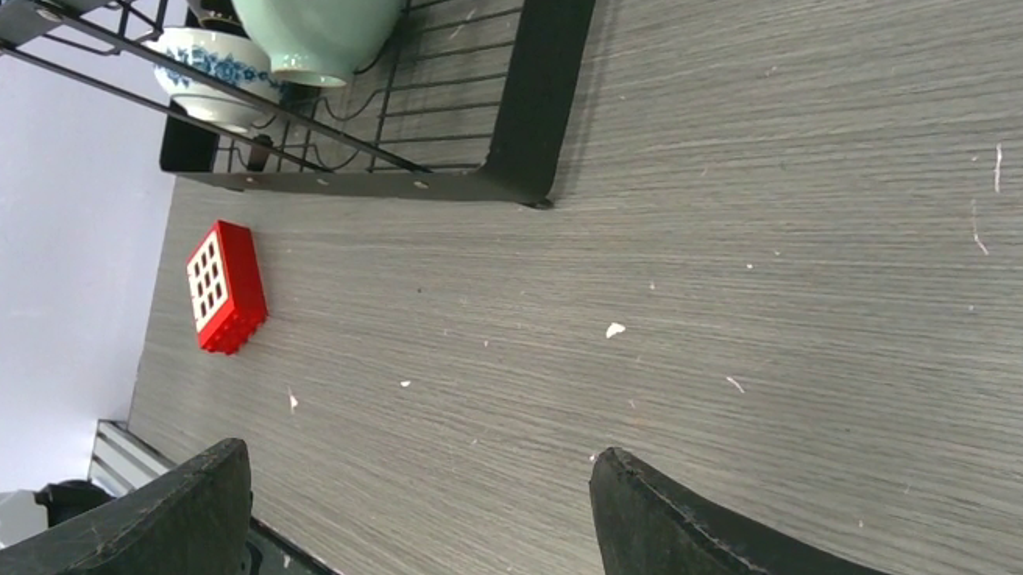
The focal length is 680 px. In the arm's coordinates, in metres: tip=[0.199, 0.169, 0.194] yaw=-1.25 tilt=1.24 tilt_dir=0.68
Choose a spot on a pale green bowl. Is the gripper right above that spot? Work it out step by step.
Pale green bowl: pixel (318, 31)
Spot straight below the gripper: (746, 485)
Gap right in the picture ≈ -0.194 m
Gap up in the picture ≈ 0.277 m
Picture right, in the arm's axes = (cos(yaw), sin(yaw)) = (cos(-1.25), sin(-1.25)) = (0.315, -0.949)
Picture up, in the arm's axes = (-sin(yaw), cos(yaw)) = (0.949, 0.315)
Move = gap right · picture right + gap up · picture up = -0.194 · (0.315, -0.949) + 0.277 · (0.949, 0.315) = (0.202, 0.271) m
Goal = tip + move = (0.199, 0.169) + (0.202, 0.271) = (0.401, 0.440) m
Length of the move = √(0.202² + 0.271²) = 0.338 m
Lined up (within 0.02 m)? 0.338 ≥ 0.02, so no
